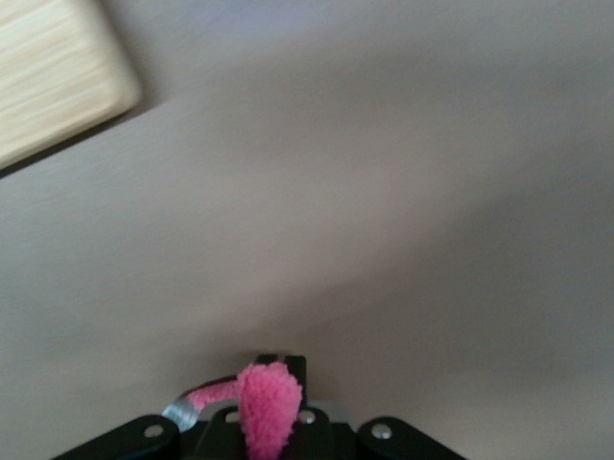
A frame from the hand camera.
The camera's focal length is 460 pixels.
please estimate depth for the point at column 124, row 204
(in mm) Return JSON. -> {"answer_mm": 147}
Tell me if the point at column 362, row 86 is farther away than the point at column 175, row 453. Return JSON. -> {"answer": true}
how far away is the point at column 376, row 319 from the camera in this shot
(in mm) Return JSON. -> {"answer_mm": 161}
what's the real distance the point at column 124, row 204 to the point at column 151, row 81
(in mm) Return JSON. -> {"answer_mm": 40}
